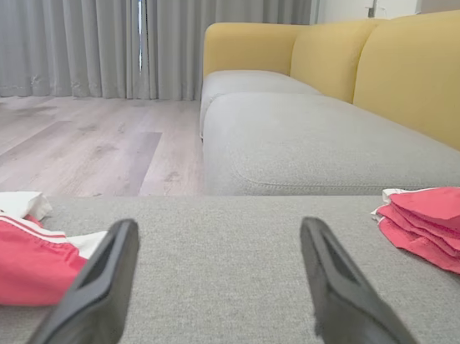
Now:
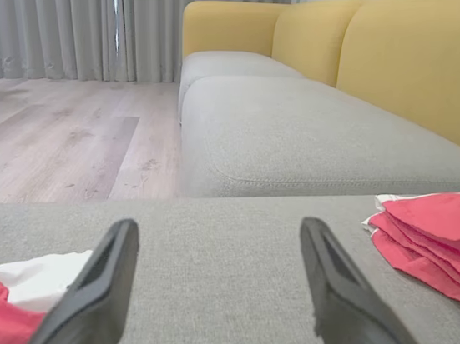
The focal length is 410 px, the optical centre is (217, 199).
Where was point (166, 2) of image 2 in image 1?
[188, 24]
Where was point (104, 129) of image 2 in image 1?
[128, 143]
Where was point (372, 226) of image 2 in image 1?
[379, 215]
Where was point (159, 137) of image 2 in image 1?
[181, 152]
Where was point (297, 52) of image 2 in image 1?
[315, 71]
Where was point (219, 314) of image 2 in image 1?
[247, 277]
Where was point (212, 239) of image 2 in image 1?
[239, 224]
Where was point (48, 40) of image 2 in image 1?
[75, 60]
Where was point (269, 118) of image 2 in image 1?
[287, 130]
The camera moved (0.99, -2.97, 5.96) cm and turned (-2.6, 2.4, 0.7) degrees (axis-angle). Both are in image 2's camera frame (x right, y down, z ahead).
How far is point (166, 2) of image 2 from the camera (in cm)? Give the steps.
Match in image 1: (188, 24)
Lens distortion: small
Corrected for the turn = (188, 24) rotated by (2.6, -2.4, -0.7) degrees = (168, 1)
Shift in x = 168 - 166 = 2 px, too small to triangulate
Depth by eye ~ 336.6 cm
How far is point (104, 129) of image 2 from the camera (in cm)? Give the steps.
Match in image 1: (128, 143)
Lens distortion: small
Corrected for the turn = (128, 143) rotated by (2.6, -2.4, -0.7) degrees = (108, 124)
Shift in y = 124 - 129 = -5 px, too small to triangulate
Depth by eye ~ 211.6 cm
